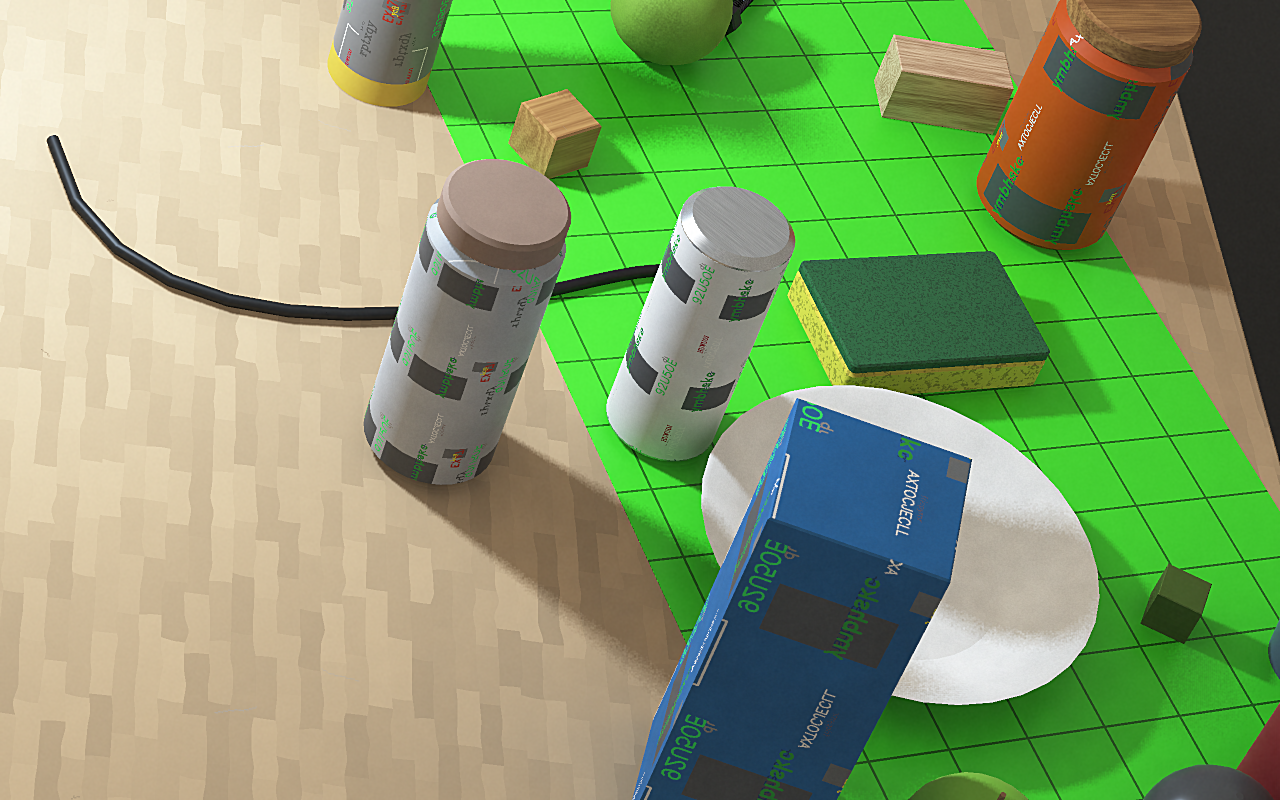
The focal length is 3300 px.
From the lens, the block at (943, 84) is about 6 feet away.
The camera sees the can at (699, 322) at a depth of 5 feet.
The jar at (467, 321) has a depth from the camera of 5 feet.
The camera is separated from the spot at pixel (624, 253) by 5 feet.
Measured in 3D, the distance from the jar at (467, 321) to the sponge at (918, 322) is 1 foot.
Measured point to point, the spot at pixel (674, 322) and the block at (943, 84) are 1 foot apart.
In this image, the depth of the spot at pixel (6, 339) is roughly 5 feet.
